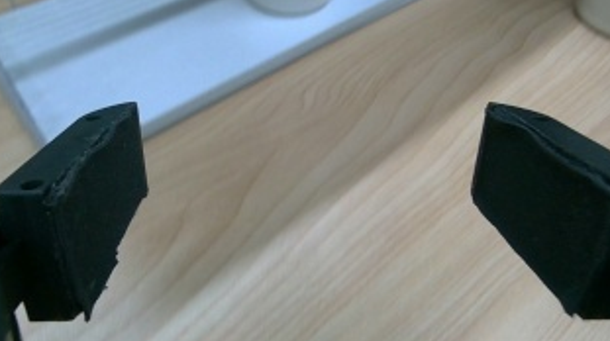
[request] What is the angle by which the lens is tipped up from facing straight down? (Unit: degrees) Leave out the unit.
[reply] 36
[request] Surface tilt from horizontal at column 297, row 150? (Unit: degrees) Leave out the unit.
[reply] 0
